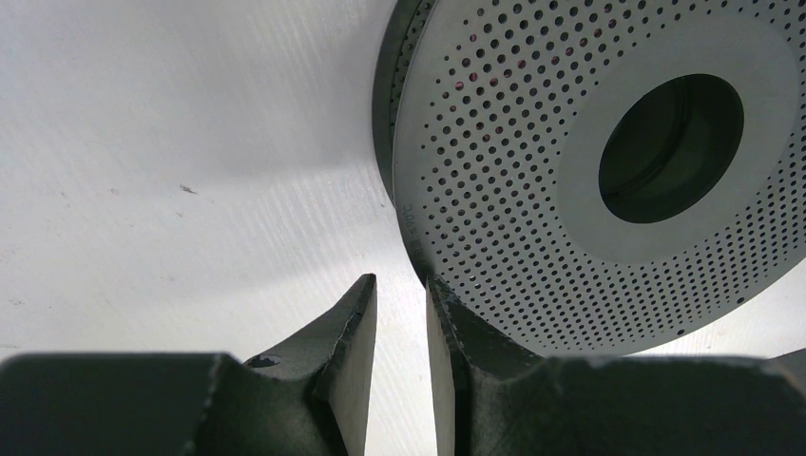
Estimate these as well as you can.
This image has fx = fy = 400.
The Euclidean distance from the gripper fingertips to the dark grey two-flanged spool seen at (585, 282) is 8.2 centimeters.
